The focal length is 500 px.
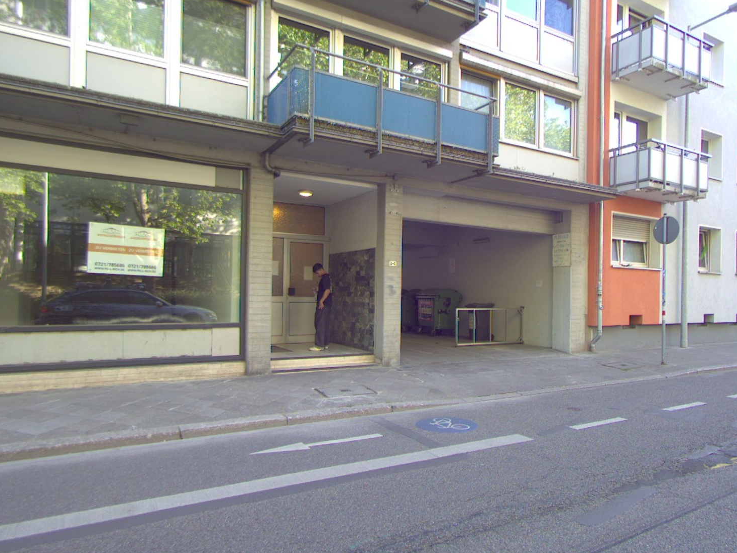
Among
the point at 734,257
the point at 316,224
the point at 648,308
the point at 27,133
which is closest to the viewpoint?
the point at 27,133

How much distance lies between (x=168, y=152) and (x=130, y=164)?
0.57 metres

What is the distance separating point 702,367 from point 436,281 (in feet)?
27.2

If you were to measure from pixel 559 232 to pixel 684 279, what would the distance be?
4.93 metres

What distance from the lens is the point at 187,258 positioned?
510 inches

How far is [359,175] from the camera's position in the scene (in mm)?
9271

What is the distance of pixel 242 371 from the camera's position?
816 centimetres

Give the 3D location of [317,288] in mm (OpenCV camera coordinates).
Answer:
(-1023, 247, 10090)

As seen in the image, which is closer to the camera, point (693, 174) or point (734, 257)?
point (693, 174)

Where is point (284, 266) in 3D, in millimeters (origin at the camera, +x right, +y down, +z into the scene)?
(-1862, -205, 11118)

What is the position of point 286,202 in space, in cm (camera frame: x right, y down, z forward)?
(-184, -160, 1125)

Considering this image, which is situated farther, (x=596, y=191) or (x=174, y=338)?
(x=596, y=191)

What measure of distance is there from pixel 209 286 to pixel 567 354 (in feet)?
26.1

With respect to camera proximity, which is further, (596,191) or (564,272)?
(564,272)

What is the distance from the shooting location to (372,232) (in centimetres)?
972

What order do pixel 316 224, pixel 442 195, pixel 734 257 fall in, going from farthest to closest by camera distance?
pixel 734 257, pixel 316 224, pixel 442 195

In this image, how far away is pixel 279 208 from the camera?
437 inches

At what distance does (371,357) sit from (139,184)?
4.95m

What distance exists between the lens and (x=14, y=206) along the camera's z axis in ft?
36.3

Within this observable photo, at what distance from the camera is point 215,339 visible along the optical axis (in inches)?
317

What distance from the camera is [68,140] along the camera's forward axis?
7.11 m

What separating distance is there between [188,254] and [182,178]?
17.8 feet

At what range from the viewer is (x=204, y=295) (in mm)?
10955
